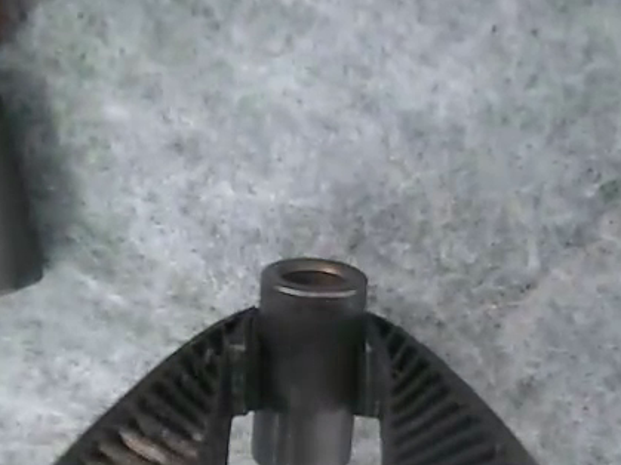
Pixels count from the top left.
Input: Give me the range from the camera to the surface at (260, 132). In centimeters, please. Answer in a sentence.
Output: The distance between the lens and the surface at (260, 132) is 12.8 cm.
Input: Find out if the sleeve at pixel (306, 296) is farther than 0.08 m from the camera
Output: yes
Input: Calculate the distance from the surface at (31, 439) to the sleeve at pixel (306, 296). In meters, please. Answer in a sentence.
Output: Measured in 3D, the distance from the surface at (31, 439) to the sleeve at pixel (306, 296) is 0.069 m.
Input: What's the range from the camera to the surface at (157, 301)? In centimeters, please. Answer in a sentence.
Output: The range from the camera to the surface at (157, 301) is 13.4 cm.
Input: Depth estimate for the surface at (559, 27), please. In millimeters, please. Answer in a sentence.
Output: The distance between the lens and the surface at (559, 27) is 125 mm.
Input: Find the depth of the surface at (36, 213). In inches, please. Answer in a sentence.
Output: Along the camera's viewing axis, the surface at (36, 213) is 5.1 in out.
